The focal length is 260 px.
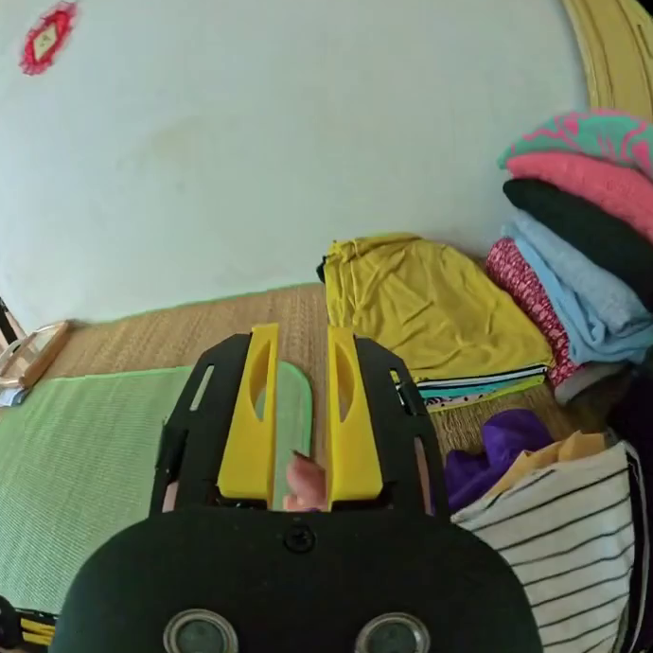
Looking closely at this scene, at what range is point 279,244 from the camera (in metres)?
0.656

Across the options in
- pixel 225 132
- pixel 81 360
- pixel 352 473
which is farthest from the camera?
pixel 81 360

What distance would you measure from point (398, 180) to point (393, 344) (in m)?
0.412

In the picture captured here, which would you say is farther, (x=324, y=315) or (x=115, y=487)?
(x=324, y=315)

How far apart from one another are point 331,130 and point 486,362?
1.804 ft

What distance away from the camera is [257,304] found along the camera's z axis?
677 mm

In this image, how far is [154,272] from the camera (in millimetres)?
680

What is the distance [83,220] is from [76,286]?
277mm

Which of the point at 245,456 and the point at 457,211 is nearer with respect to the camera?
the point at 245,456

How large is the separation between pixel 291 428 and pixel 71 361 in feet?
2.693

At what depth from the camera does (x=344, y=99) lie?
44.9 cm

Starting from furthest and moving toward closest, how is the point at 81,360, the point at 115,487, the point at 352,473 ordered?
the point at 81,360 → the point at 115,487 → the point at 352,473

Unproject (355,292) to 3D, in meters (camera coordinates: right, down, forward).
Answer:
(0.051, -0.059, 0.465)

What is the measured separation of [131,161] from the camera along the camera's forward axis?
48.4cm

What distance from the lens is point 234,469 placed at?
0.196 feet

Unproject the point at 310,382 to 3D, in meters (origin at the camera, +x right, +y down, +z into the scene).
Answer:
(-0.027, 0.099, 0.459)

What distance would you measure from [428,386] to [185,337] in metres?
0.573

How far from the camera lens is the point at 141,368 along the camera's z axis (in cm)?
53.7

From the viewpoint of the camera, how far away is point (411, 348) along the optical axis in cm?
39.8

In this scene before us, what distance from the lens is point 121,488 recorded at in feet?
0.965

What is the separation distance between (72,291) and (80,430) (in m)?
0.623

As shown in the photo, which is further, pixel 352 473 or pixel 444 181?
pixel 444 181

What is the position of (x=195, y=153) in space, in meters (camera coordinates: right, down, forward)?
(-0.302, -0.416, 0.502)
